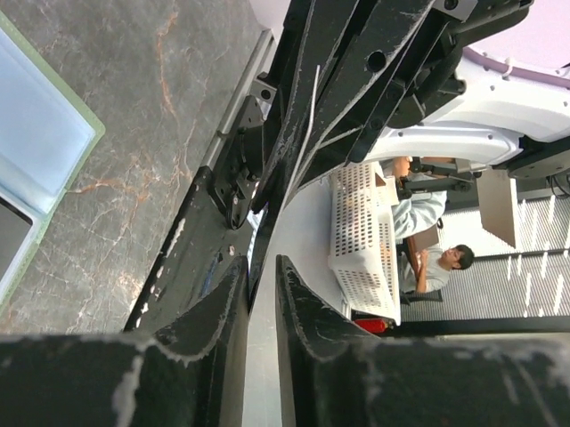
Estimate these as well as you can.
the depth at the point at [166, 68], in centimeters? Roughly 36.3cm from the viewpoint.
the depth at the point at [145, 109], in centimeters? Roughly 32.5cm from the viewpoint.
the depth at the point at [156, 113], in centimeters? Roughly 33.9cm from the viewpoint.
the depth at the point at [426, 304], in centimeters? Roughly 428.8cm from the viewpoint.
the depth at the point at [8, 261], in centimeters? Roughly 19.1cm from the viewpoint.
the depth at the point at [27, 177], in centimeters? Roughly 20.8cm from the viewpoint.
